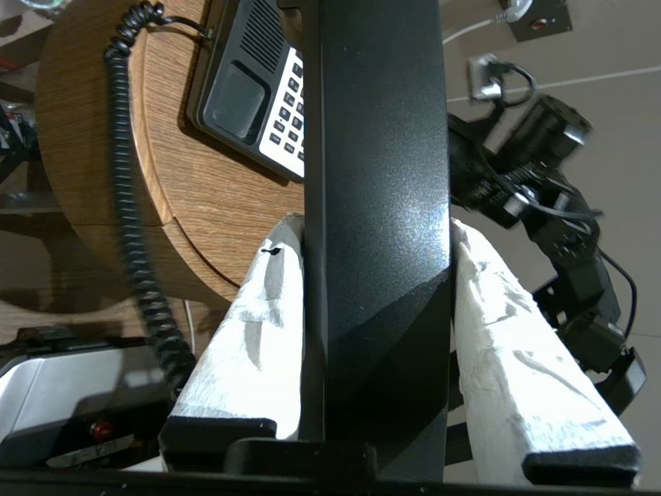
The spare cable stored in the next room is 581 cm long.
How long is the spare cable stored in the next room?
The spare cable is 581 cm long.
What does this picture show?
A gripper with two white-covered fingers is around a long black object, with a desk phone on a table and a black robot arm in the background.
How far is the phone handset at (376,207) from me, looking through this camera? Tell me briefly.
The phone handset at (376,207) sits about 4.0 inches away.
What's the distance from my viewpoint to the spot at (320,219)? Tell me briefly.
It's about 4.0 inches away.
What's the distance from my viewpoint to the spot at (433,96)? Tell me briefly.
Its depth is about 4.0 inches.
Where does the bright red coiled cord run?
The coiled cord is black, not red, and it hangs down over the left side of the table.
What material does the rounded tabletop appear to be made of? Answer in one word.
Wood
